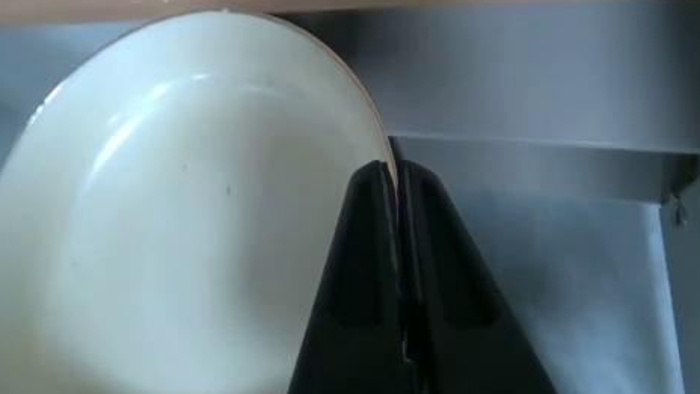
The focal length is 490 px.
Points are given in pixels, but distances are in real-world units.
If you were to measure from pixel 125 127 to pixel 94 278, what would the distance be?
0.208 feet

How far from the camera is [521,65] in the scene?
517 mm

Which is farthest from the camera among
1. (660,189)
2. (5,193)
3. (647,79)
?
(660,189)

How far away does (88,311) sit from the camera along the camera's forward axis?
7.81 inches

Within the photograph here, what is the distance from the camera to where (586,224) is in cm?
85.7

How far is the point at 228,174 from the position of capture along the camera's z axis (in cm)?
20.2

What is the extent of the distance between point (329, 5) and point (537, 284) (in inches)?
30.79

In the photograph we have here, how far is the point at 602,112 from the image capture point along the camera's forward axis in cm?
47.6

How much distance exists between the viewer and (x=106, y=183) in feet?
0.687

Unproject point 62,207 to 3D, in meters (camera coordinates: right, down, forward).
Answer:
(-0.117, 0.004, 0.204)

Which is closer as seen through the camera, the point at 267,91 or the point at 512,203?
the point at 267,91

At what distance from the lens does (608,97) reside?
0.476 m

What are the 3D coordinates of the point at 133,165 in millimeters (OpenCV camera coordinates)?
(-91, -13, 210)

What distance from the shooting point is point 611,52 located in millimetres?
482

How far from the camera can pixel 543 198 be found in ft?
2.925

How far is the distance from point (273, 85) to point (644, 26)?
440 millimetres

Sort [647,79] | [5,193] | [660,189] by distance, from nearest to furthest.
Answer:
1. [5,193]
2. [647,79]
3. [660,189]

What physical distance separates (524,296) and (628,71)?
500mm

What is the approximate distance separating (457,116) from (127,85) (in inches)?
15.53

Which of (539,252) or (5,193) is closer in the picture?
(5,193)

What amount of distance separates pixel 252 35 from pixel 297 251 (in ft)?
0.267

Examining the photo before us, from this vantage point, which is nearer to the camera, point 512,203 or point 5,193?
point 5,193

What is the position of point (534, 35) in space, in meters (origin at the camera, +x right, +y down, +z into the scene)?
(0.195, -0.170, 0.516)
